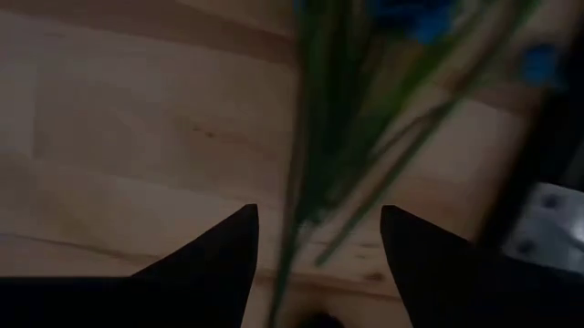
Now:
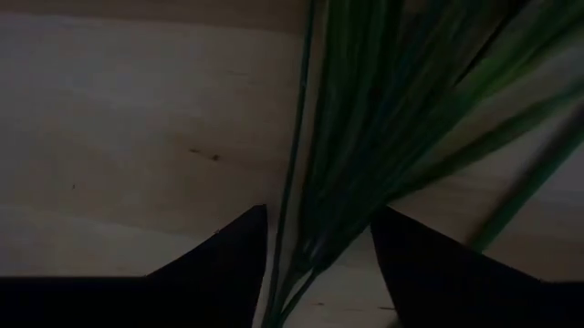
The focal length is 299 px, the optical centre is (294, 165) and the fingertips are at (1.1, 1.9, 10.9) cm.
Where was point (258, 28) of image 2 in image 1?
[248, 54]
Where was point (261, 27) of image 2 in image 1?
[250, 54]
